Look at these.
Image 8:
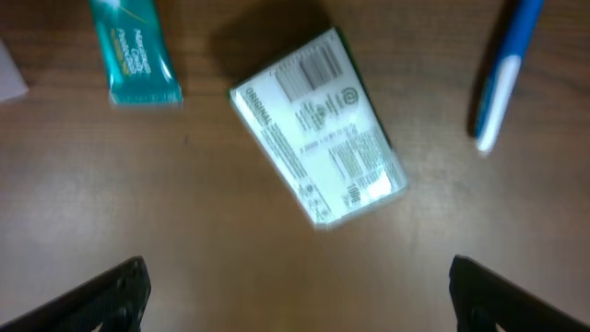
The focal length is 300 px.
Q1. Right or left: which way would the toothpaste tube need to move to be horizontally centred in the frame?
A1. right

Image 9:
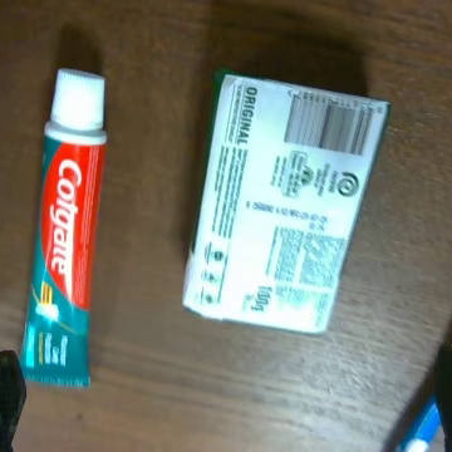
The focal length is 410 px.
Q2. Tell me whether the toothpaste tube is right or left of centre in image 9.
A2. left

